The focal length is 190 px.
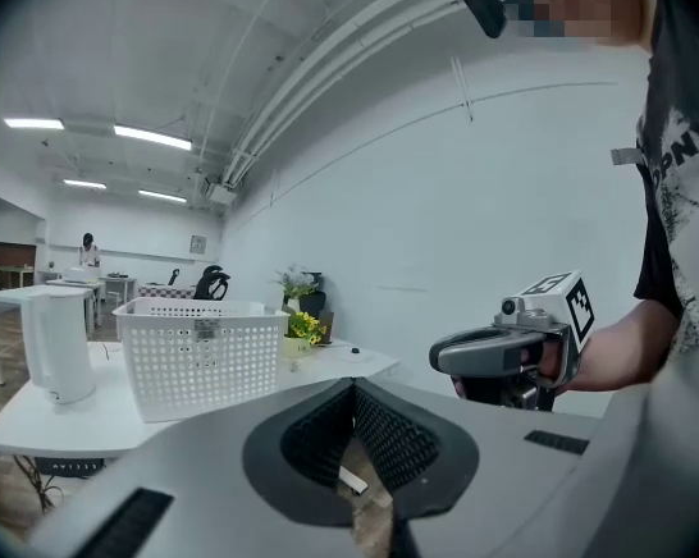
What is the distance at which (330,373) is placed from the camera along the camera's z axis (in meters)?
0.617

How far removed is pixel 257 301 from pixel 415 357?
7.691ft

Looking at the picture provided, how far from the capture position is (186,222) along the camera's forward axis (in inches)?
188.13

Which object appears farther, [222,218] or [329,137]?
[222,218]

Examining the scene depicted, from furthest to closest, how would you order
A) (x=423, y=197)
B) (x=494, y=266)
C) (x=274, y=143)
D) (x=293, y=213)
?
(x=274, y=143)
(x=293, y=213)
(x=423, y=197)
(x=494, y=266)

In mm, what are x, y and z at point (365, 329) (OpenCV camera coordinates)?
(101, 323, 1202)

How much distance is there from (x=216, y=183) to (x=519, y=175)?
15.745ft

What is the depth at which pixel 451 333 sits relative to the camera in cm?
82.8

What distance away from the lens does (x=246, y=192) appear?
3865 mm

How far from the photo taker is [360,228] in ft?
4.284

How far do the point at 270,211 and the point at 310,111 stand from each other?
1.507 metres

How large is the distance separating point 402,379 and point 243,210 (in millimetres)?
4328

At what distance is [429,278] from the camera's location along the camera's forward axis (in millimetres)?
936

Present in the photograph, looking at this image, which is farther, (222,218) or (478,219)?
(222,218)

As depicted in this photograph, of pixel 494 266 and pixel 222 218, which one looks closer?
pixel 494 266

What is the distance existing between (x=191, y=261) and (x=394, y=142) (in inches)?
262.28

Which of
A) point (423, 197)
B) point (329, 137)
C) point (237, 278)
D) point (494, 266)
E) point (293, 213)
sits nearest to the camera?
point (494, 266)

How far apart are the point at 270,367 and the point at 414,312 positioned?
2.550 ft

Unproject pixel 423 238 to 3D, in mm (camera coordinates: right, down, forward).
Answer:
(389, -215, 976)

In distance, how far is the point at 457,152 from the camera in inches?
33.54

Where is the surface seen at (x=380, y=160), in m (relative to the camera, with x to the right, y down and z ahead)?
(0.217, -0.831, 1.225)

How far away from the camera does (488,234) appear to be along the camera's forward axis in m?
0.749

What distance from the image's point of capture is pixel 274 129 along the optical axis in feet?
6.105
